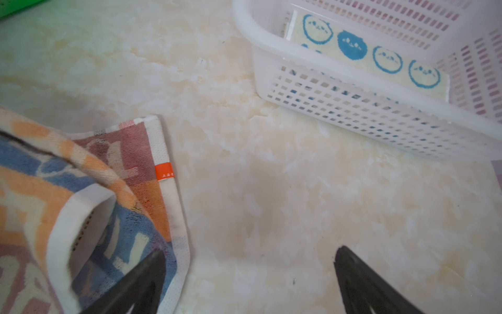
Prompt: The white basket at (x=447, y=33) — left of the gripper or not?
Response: no

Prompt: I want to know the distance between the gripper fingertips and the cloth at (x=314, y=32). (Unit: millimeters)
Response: Something like 289 mm.

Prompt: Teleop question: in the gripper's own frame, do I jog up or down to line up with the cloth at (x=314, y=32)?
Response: Move up.

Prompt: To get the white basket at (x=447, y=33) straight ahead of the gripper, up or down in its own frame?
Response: Move up.

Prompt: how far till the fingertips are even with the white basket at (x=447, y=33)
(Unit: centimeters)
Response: Estimated 27.1 cm.

